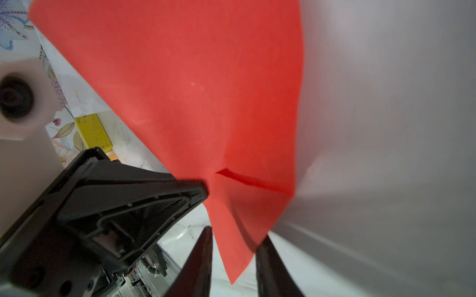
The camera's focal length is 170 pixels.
### Suppose a grasp at the current spot misses the yellow block @ (90, 128). Seen from the camera, which side of the empty grasp is the yellow block @ (90, 128) on, left or right?
left

### To get rid of the yellow block @ (90, 128) with a single half-width crop, which side should I cut away, right or left?
left

